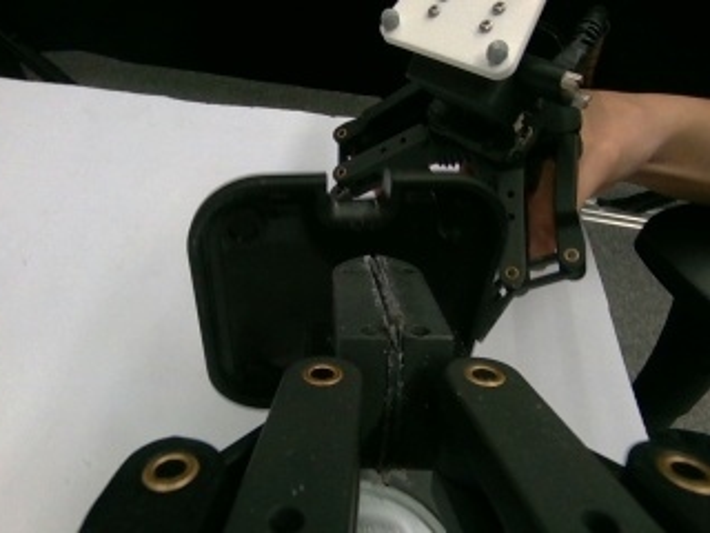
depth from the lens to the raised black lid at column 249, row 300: 0.12 m
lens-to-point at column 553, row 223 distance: 0.21 m
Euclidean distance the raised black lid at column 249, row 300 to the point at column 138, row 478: 0.06 m
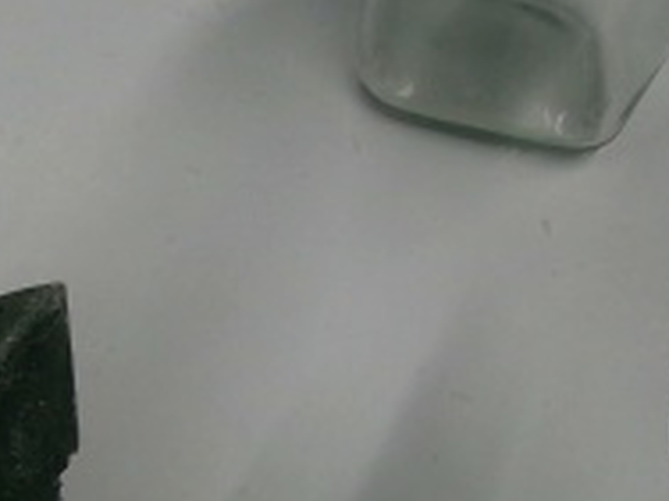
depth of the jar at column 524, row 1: 0.17 m
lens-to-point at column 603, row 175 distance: 0.21 m
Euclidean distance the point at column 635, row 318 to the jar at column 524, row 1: 0.08 m
